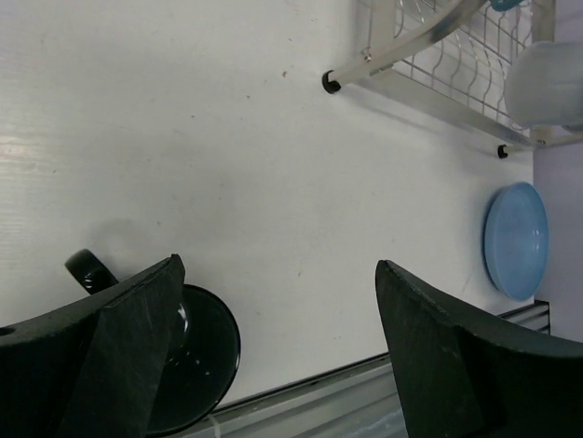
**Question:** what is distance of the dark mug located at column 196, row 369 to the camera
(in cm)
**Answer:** Roughly 24.6 cm

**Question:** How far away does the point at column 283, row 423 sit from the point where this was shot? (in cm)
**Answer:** Roughly 36.0 cm

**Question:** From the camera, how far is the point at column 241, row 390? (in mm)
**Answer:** Roughly 335 mm

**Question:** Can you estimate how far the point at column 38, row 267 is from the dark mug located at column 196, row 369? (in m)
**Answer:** Roughly 0.130 m

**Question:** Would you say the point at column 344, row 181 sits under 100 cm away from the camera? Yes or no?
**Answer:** Yes

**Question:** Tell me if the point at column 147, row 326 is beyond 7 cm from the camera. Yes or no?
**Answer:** Yes

